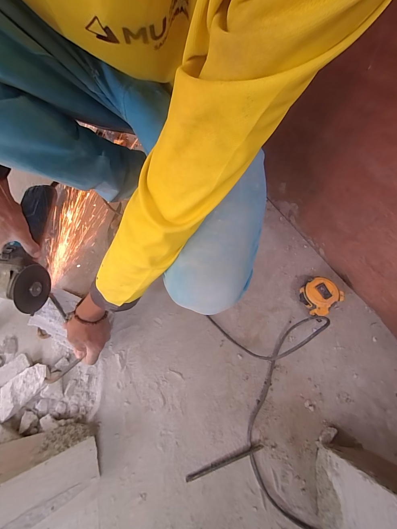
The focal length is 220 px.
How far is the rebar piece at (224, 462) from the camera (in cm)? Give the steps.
Edge pixels: (185, 478), (262, 444)
True size: about 15.7 cm
Size in pixels = sqrt((262 - 185)^2 + (478 - 444)^2) = 84 px
Depth = focal length * true size / size in pixels = 220 * 15.7 / 84 = 41.1 cm
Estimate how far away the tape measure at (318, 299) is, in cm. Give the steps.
Edge pixels: (309, 313), (337, 286)
True size: about 8.9 cm
Size in pixels = sqrt((337 - 309)^2 + (313 - 286)^2) = 39 px
Depth = focal length * true size / size in pixels = 220 * 8.9 / 39 = 50.2 cm
